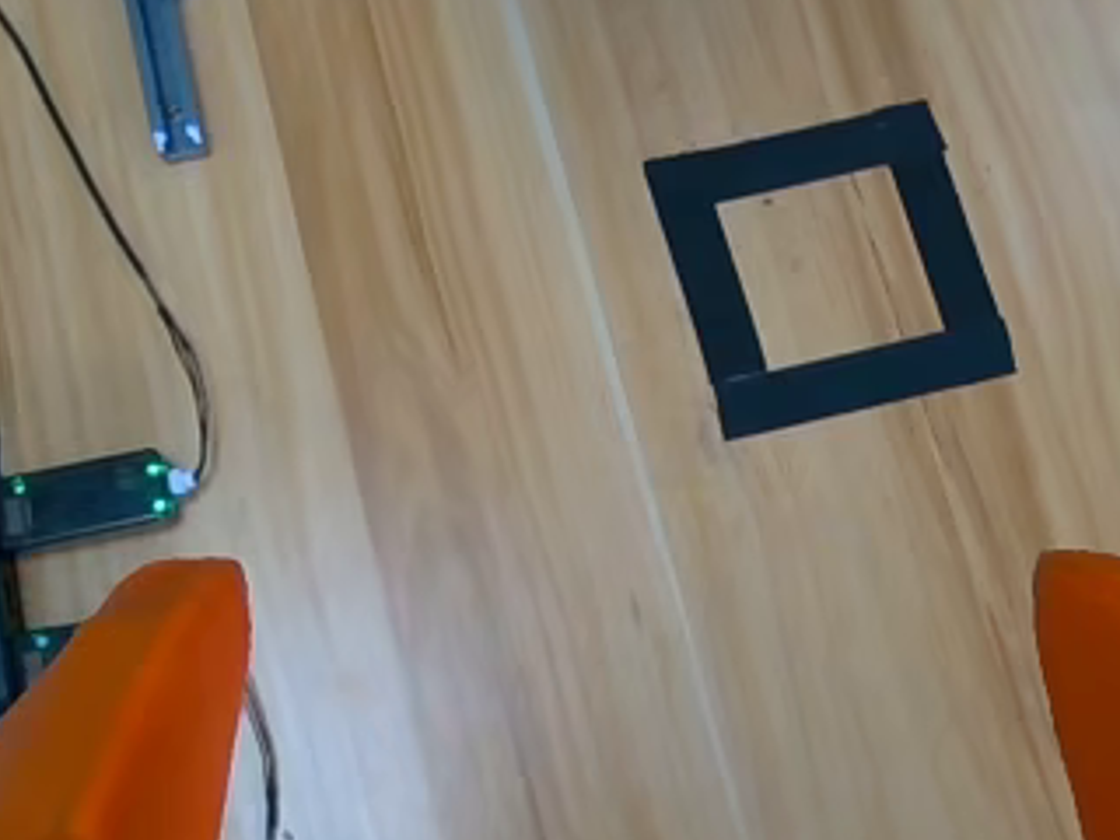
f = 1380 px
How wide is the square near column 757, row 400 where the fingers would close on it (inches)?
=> 3.9 inches
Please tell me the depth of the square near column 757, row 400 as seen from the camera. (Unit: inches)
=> 17.9 inches
